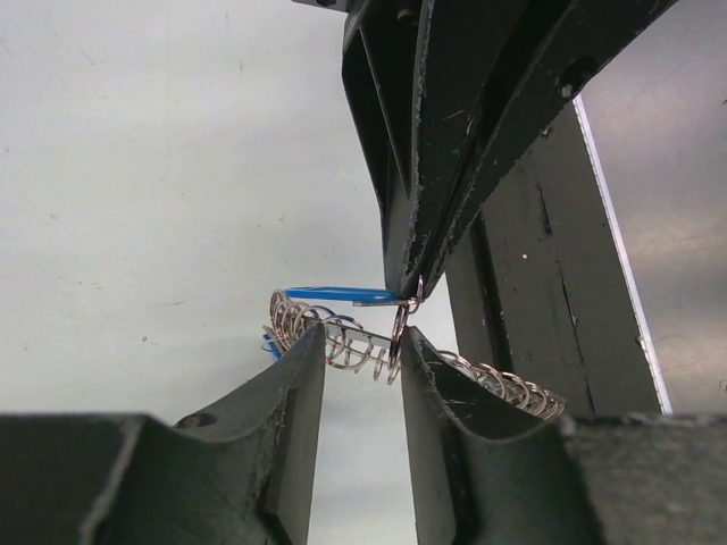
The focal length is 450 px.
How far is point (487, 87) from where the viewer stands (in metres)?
0.104

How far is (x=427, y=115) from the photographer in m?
0.103

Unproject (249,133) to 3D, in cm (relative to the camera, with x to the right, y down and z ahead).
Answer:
(-10.8, -13.1, 40.5)

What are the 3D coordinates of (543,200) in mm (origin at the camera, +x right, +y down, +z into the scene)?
(161, -69, 404)

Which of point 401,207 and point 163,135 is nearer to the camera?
point 401,207

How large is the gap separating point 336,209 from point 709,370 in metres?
0.350

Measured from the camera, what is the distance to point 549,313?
377 mm

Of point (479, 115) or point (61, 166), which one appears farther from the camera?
point (61, 166)

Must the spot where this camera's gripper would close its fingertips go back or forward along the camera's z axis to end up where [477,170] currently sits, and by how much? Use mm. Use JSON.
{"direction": "back", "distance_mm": 37}

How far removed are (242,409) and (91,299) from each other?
34.4 cm

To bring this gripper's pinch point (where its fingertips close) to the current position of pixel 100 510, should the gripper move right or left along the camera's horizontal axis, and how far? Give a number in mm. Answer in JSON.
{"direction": "left", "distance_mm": 17}

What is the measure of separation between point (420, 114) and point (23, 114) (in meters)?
0.445

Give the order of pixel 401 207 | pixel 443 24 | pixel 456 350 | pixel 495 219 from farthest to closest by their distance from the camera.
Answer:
pixel 495 219
pixel 456 350
pixel 401 207
pixel 443 24

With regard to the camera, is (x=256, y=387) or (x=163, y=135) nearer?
(x=256, y=387)

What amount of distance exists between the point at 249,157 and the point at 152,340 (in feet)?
0.581

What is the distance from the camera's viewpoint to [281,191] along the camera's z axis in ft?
1.287

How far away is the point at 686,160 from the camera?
1.414 feet

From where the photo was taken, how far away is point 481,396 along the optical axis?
82 millimetres

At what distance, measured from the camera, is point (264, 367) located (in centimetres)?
35.2

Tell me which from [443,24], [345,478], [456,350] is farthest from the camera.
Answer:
[456,350]

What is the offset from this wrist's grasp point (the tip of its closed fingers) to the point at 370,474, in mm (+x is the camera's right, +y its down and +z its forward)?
(4, 133, 187)

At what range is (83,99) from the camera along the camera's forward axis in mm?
401

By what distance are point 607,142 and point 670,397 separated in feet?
0.790

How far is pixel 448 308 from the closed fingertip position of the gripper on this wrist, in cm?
23.5

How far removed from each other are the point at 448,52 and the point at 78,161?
40.1 cm

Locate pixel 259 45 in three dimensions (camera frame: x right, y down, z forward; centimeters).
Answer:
(-10.6, -22.5, 43.2)

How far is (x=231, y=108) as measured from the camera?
410 millimetres
